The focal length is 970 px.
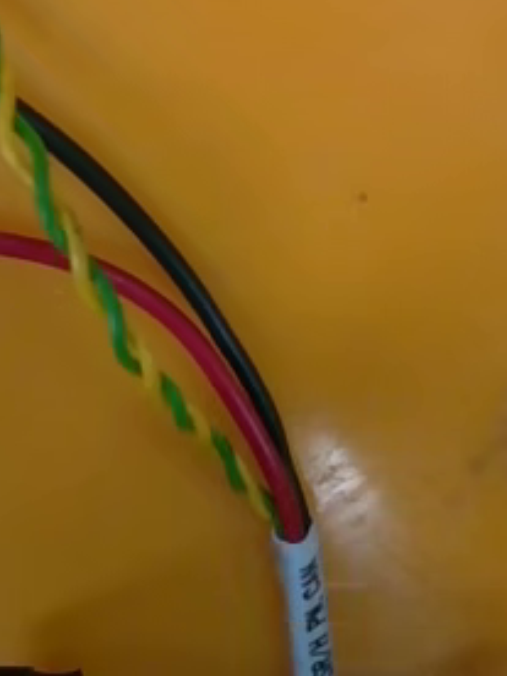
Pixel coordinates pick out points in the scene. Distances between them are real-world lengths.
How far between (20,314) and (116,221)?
0.043 ft

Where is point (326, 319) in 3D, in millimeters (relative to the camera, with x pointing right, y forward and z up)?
(7, 86, 2)

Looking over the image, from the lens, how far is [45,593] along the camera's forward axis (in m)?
0.106

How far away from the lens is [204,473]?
97 mm

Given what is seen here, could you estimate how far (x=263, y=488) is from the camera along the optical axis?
0.096 m

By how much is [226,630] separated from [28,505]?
0.087 ft

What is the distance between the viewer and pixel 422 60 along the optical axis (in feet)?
0.240

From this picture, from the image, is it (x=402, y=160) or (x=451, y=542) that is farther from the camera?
(x=451, y=542)

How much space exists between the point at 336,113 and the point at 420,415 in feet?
0.103

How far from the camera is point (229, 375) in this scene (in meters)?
0.088

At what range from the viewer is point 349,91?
7.5 cm

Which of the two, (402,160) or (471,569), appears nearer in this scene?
(402,160)

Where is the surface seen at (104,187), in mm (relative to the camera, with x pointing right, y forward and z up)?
(-12, 78, 12)

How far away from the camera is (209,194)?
3.14 inches

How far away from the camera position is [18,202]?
80 mm

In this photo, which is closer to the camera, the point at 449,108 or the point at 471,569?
the point at 449,108

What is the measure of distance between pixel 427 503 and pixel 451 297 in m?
0.024

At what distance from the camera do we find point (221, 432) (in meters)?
0.092

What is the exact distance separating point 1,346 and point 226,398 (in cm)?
2.1

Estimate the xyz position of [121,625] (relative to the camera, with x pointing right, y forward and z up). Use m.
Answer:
(-0.014, 0.109, -0.031)
